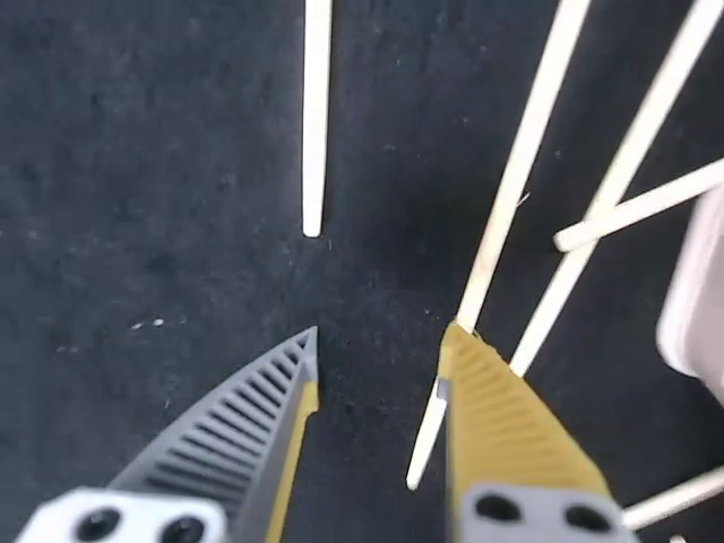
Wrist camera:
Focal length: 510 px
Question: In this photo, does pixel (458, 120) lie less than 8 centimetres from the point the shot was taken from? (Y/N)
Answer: N

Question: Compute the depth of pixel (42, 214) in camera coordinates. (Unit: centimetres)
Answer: Estimated at 14.2 centimetres.

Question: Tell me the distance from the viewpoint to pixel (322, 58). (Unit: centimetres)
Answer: It's roughly 12.3 centimetres from the lens.

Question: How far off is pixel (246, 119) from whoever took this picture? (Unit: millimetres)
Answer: Roughly 130 millimetres.

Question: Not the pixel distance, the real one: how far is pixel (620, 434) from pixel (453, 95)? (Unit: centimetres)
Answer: Roughly 12.8 centimetres.

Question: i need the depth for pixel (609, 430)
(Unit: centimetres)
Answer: Pixel (609, 430) sits about 17.4 centimetres away.

